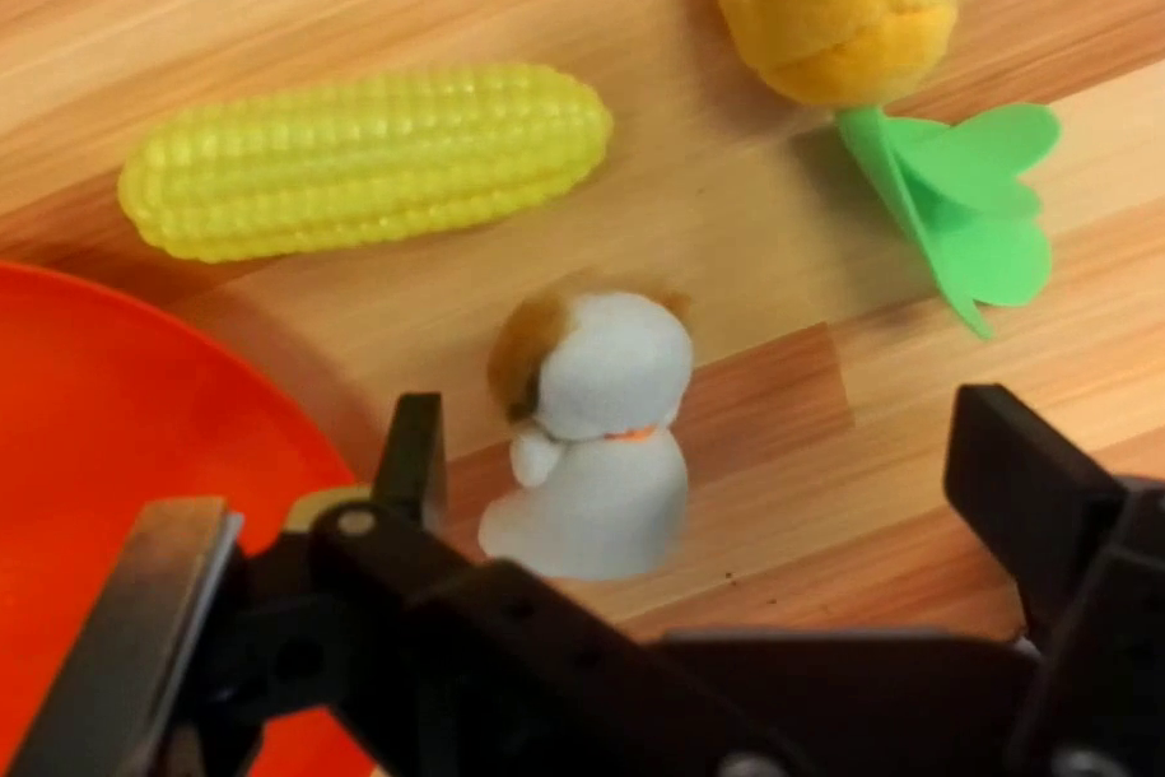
Dragging the mouse pointer from the yellow corn toy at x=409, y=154 to the white small doll in this image, which way would it move, left or right?
Right.
Sweeping your gaze down the frame from its upper edge, which would you notice first, the yellow corn toy or the white small doll?
The yellow corn toy.
Is the list [the yellow corn toy, the white small doll] already sorted by image x from largest to smallest, with x growing rightward?
No.
